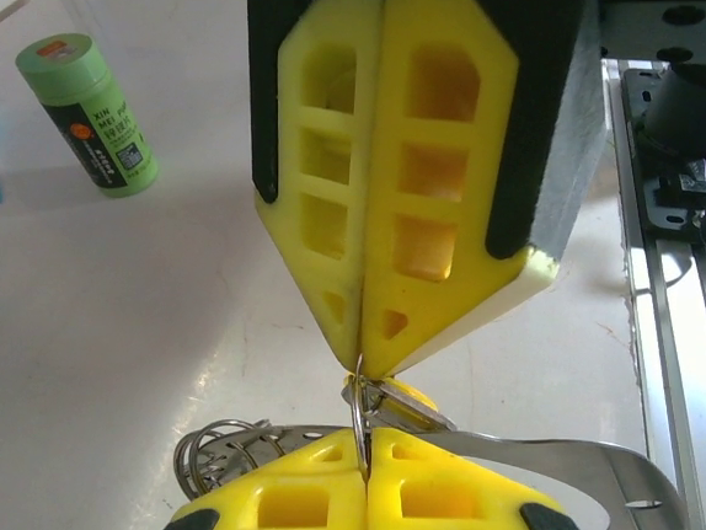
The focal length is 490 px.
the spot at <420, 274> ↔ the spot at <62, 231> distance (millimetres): 371
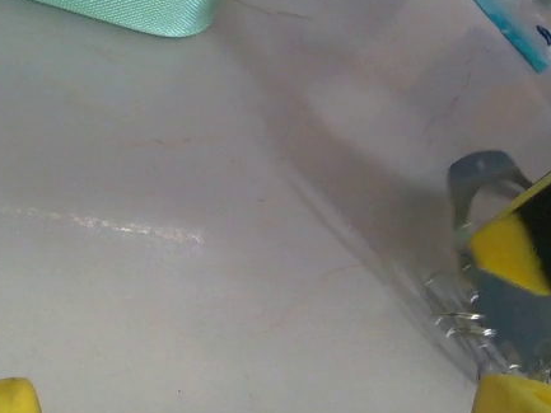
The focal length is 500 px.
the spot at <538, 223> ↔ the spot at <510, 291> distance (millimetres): 87
